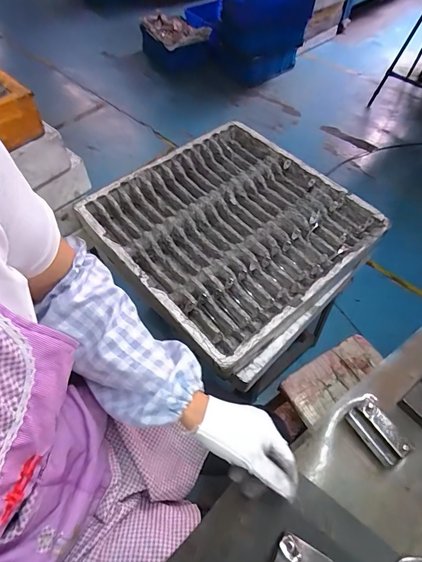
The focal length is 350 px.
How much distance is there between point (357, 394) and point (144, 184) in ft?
2.291

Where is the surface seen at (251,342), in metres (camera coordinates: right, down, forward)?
(0.076, 0.116, 0.658)

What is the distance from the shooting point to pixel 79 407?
16.93 inches

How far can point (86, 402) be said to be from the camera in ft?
1.431

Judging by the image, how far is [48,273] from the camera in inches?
15.20

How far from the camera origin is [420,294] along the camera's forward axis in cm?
151.2

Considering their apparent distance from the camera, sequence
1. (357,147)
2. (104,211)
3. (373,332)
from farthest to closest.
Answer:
(357,147), (373,332), (104,211)

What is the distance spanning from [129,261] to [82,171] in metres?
0.251

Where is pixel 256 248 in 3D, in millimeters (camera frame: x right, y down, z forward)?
(104, -75, 804)

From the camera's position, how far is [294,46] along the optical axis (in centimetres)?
240.5

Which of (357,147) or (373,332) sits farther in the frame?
(357,147)

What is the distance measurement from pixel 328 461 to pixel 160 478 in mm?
233

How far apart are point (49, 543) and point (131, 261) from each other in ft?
1.649

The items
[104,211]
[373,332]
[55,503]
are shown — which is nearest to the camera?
[55,503]

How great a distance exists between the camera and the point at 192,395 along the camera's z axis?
1.252 feet

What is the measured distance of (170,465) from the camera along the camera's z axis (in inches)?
20.30

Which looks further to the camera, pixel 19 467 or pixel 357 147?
pixel 357 147

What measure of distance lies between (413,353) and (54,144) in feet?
2.522

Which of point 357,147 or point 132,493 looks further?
point 357,147

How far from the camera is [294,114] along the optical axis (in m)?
2.231

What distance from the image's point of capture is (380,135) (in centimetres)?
237.0

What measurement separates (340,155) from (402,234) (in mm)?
631

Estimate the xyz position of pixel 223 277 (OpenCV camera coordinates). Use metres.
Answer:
(0.026, -0.008, 0.770)
